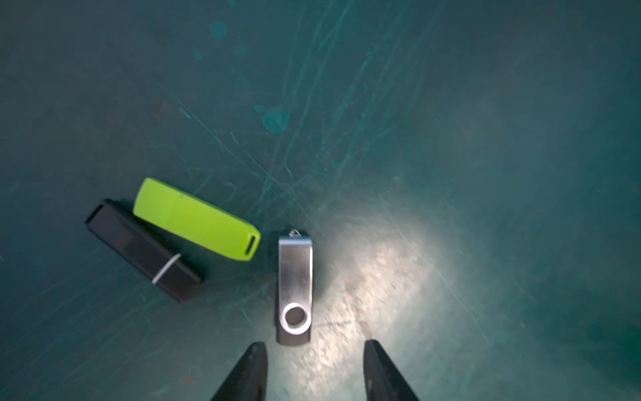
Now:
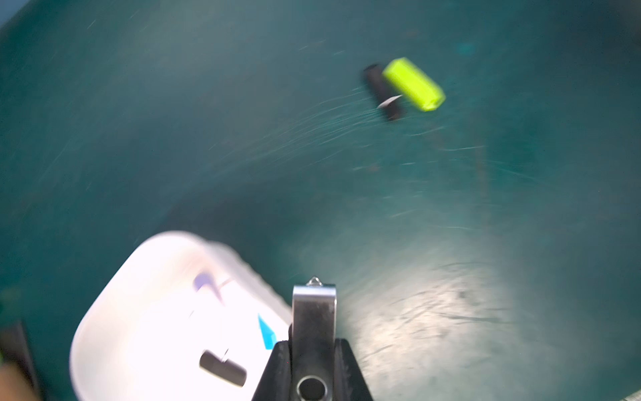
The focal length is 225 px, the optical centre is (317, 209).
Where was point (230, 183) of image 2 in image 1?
out of view
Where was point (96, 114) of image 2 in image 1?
out of view
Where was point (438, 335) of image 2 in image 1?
out of view
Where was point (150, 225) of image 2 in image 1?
out of view
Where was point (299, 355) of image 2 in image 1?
moved
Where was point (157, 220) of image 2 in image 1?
out of view
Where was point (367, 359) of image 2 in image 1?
out of view
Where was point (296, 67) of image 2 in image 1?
out of view
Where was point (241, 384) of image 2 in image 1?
out of view
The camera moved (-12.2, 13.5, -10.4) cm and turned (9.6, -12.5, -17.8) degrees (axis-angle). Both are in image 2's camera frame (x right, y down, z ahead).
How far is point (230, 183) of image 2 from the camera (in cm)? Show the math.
In image 1: out of view, so can't triangulate
Estimated depth ≈ 24.7 cm
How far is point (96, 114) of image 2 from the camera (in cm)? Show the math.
In image 1: out of view, so can't triangulate
Estimated depth ≈ 27.2 cm
